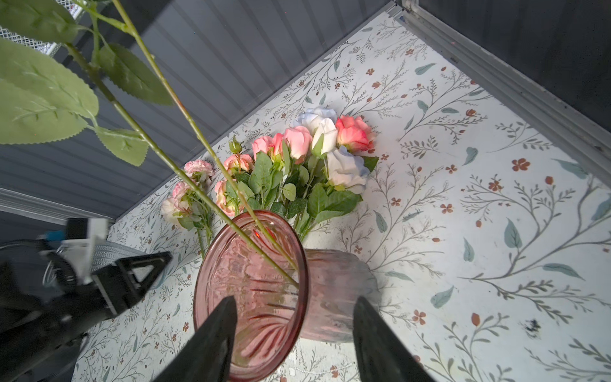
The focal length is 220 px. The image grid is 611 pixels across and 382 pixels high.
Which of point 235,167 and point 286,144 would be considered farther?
point 235,167

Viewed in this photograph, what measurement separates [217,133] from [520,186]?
69.1 centimetres

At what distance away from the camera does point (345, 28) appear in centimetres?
54.0

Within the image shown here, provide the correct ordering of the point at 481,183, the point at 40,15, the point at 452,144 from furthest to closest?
the point at 452,144, the point at 481,183, the point at 40,15

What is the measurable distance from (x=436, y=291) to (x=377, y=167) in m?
0.182

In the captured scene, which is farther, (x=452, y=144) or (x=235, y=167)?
(x=235, y=167)

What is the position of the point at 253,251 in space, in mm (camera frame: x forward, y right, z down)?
(183, -45, 48)

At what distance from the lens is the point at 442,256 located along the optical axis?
0.919 feet

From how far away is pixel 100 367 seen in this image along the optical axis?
516 millimetres

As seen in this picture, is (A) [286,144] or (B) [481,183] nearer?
(B) [481,183]

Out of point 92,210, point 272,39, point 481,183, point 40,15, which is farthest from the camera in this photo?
point 92,210

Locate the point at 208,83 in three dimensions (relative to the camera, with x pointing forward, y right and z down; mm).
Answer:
(543, -255, -264)

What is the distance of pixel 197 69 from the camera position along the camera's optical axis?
1.683 feet

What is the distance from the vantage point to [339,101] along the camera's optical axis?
460mm

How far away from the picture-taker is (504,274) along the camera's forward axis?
9.78 inches

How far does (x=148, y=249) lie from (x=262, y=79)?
1.831 feet

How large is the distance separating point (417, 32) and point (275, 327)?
53.3cm

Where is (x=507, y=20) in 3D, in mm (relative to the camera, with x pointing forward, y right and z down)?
(328, 297, -235)

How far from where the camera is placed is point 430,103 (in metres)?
0.360

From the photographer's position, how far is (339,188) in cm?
34.0

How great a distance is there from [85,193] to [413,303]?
998mm

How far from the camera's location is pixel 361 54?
477mm

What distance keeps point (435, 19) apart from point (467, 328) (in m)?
0.537
